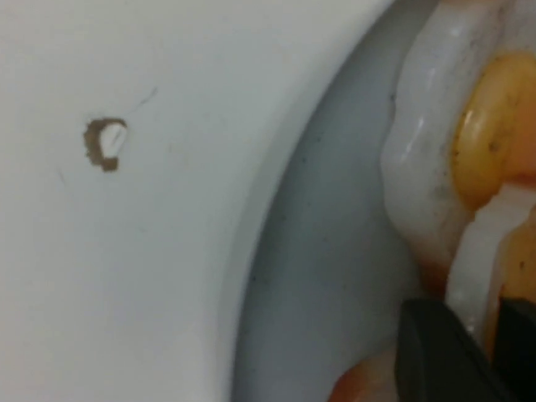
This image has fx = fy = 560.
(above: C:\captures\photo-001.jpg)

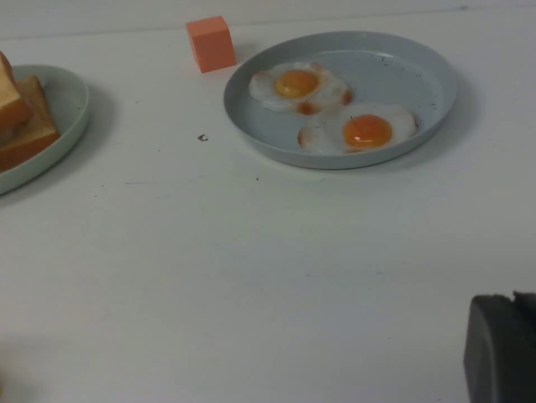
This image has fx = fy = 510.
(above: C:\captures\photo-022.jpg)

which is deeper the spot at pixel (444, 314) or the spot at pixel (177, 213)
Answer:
The spot at pixel (177, 213).
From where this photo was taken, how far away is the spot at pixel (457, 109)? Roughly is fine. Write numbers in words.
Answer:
Four hundred one millimetres.
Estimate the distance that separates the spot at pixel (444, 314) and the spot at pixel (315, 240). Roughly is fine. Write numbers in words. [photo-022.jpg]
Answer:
Ninety millimetres.
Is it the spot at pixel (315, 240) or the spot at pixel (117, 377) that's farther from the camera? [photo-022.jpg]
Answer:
The spot at pixel (315, 240).
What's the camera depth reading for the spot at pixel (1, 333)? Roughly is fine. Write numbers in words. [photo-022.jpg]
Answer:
Two hundred ninety-eight millimetres.
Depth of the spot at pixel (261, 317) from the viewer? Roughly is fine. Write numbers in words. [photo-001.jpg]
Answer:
One hundred eleven millimetres.
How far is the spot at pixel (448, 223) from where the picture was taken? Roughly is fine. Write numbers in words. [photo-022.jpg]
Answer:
Three hundred thirteen millimetres.
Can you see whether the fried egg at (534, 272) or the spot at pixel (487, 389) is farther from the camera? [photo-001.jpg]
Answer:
The fried egg at (534, 272).
